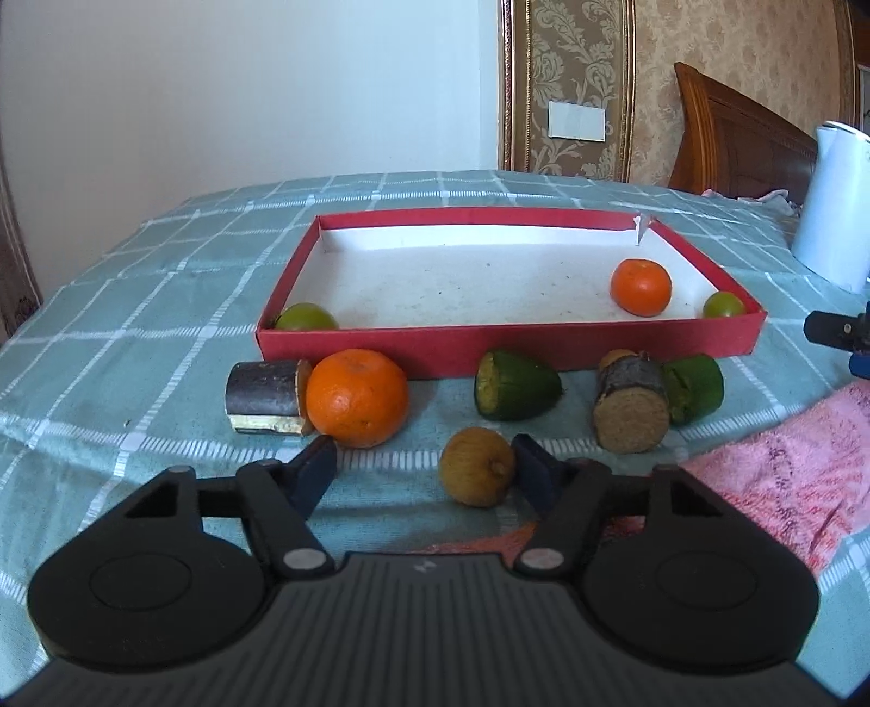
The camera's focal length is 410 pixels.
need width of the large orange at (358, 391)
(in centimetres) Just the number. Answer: 4.1
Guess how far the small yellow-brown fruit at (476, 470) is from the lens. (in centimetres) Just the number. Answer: 13.1
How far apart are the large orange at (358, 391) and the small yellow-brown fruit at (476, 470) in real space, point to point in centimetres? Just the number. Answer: 5.3
